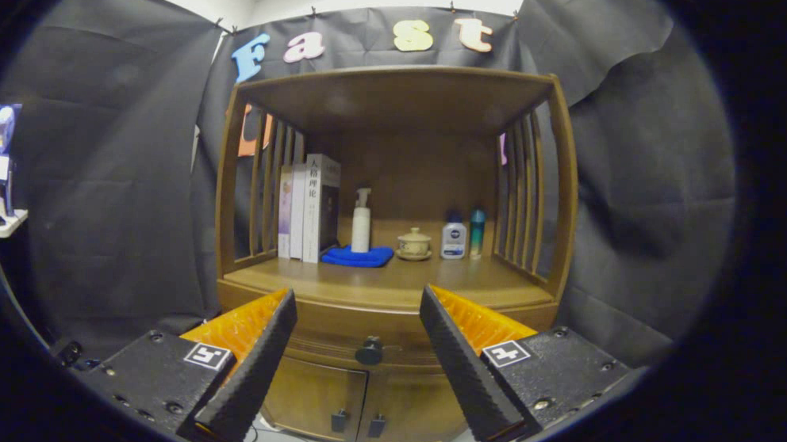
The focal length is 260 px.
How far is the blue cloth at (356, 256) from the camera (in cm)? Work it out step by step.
True size: about 14.9 cm
Edge pixels: (323, 255), (391, 258)
Size in the image = sqrt((391 - 323)^2 + (258 - 255)^2) = 68 px
Depth = focal length * true size / size in the image = 260 * 14.9 / 68 = 57.0 cm
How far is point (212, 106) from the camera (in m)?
1.13
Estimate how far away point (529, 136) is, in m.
0.40
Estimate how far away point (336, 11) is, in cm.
116.2
